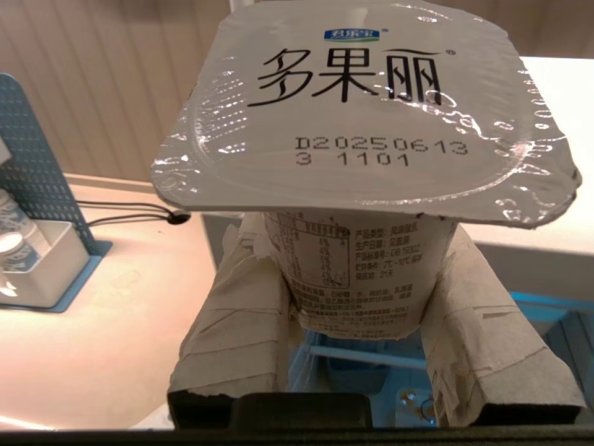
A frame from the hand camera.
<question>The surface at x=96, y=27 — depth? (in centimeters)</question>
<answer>83.6 cm from the camera.</answer>
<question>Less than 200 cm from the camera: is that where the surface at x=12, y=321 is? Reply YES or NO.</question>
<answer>YES</answer>
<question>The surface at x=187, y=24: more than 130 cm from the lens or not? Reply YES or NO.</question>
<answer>NO</answer>
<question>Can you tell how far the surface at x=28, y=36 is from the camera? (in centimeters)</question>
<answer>The depth is 88.4 cm.</answer>
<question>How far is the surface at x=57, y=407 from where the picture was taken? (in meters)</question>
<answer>Roughly 0.648 m from the viewpoint.</answer>
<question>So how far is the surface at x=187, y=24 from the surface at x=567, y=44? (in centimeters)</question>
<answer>Somewhere around 67.3 cm.</answer>
